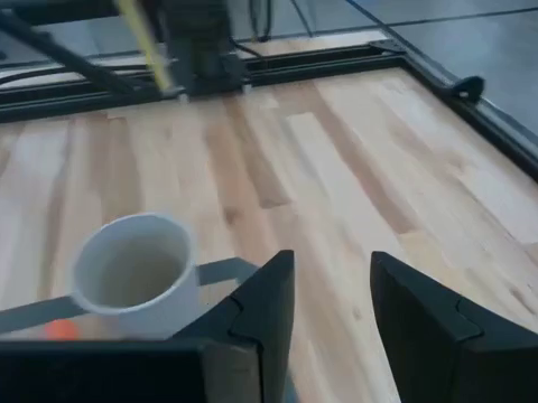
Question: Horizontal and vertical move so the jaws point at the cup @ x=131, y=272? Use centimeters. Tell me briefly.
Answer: 14.5 cm left and 9.8 cm down, roughly.

